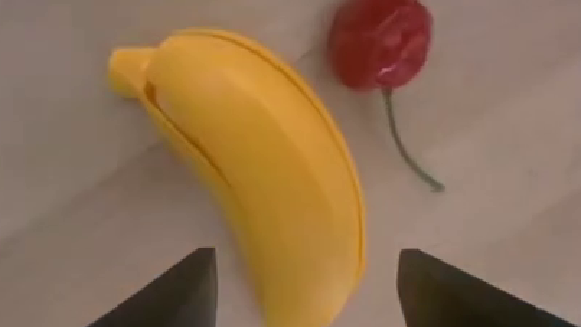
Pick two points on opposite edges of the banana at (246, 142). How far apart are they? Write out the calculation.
Physical span ≈ 7.9 cm
Endpoints: (177, 31), (345, 302)
Span in the image = √((345 − 177)² + (302 − 31)²) = 319 px
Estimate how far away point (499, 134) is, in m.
0.150
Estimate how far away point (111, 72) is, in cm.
11.3
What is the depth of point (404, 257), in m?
0.101
